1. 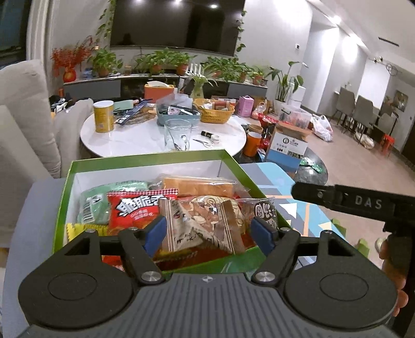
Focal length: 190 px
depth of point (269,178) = 43.5 centimetres
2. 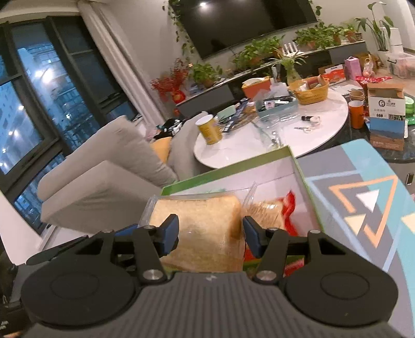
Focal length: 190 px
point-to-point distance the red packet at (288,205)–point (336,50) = 245.0 centimetres
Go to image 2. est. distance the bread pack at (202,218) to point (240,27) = 241.1 centimetres
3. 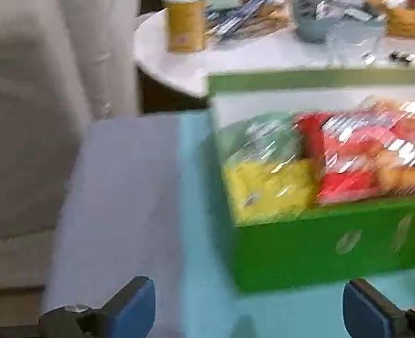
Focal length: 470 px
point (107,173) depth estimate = 43.3 centimetres
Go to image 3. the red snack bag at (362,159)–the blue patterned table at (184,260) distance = 14.7 centimetres
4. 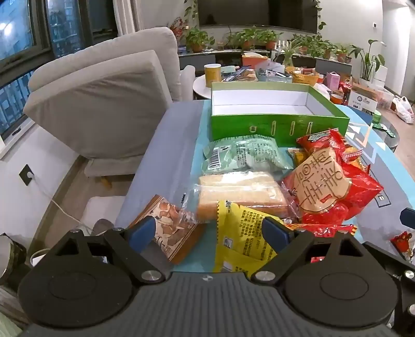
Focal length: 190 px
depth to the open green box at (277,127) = 32.4 centimetres
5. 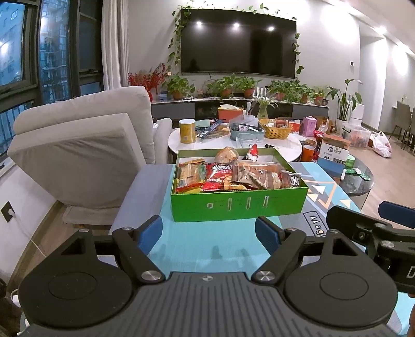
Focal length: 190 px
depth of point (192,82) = 237.2 centimetres
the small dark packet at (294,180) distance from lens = 37.8 centimetres
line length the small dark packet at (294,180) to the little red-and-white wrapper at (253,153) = 17.0 centimetres
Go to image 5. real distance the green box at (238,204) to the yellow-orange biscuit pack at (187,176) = 12.2 centimetres
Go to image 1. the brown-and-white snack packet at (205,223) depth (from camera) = 20.7 centimetres
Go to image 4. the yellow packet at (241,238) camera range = 17.3 centimetres
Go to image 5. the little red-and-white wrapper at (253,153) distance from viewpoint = 52.2 centimetres
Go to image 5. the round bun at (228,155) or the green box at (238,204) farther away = the round bun
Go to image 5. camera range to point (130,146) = 54.2 centimetres
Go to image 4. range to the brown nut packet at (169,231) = 22.5 centimetres
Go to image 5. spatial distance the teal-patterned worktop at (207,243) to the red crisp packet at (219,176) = 13.8 centimetres
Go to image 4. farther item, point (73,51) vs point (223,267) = point (73,51)
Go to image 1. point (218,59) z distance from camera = 220.1 centimetres
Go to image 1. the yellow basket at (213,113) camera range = 86.8 centimetres
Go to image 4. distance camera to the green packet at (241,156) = 28.2 centimetres
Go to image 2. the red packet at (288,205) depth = 25.5 centimetres
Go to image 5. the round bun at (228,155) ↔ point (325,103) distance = 284.8 centimetres
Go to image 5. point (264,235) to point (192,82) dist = 258.4 centimetres
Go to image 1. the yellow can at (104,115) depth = 66.2 centimetres
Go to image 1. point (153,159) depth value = 31.8 centimetres
